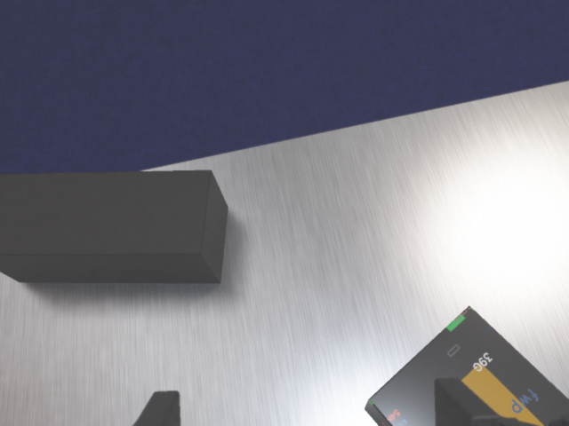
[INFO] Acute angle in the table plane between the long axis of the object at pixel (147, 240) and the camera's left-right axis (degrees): 2
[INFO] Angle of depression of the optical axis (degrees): 63
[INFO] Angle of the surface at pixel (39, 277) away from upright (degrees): 0
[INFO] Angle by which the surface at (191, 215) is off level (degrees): 0
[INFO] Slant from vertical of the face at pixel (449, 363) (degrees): 90
